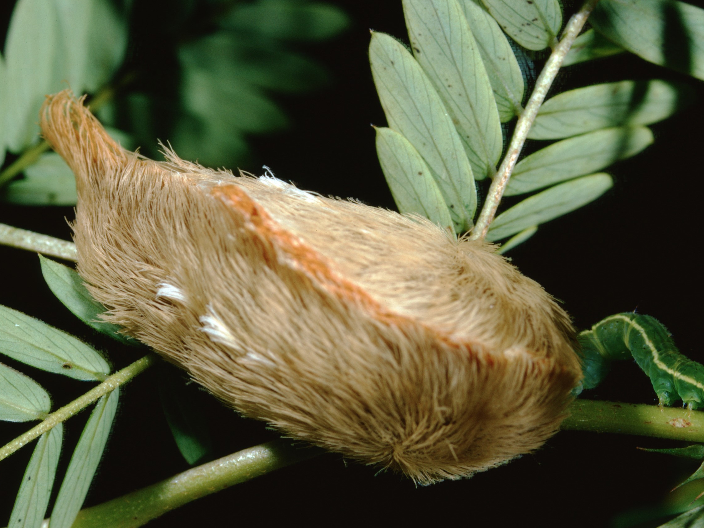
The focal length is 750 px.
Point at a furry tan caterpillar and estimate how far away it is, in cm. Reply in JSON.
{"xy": [320, 309], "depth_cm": 3.2}
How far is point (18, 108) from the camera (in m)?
0.054
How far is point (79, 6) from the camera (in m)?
0.053
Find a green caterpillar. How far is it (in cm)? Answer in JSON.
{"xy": [661, 365], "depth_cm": 4.6}
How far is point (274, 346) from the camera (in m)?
0.033
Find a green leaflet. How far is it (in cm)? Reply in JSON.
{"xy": [697, 43], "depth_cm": 4.2}
